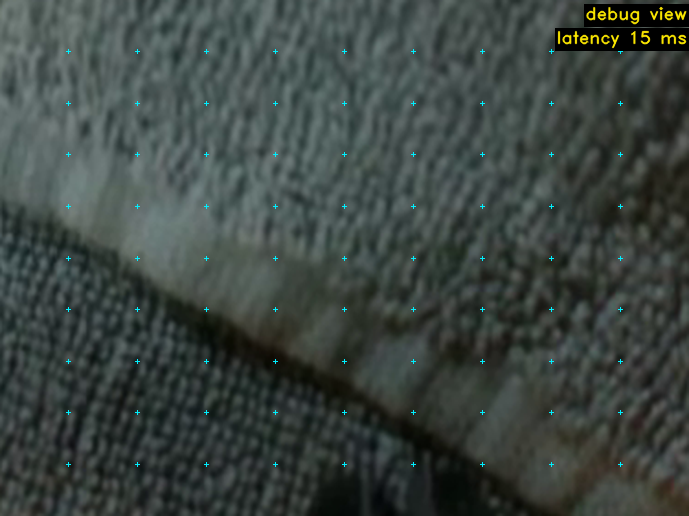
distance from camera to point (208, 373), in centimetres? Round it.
14

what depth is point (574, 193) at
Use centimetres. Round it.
12

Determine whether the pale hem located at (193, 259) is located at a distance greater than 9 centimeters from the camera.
Yes.

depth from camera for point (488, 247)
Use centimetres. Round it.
12

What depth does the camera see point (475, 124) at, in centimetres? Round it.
12

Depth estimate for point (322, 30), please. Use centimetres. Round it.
12

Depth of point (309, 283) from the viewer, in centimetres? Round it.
12

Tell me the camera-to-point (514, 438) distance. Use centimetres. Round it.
12

